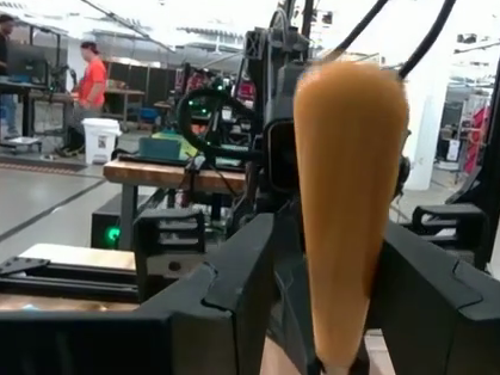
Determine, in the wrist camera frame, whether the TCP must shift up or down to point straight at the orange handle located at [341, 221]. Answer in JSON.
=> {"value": "up"}
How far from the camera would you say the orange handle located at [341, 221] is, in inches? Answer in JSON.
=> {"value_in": 3.1}
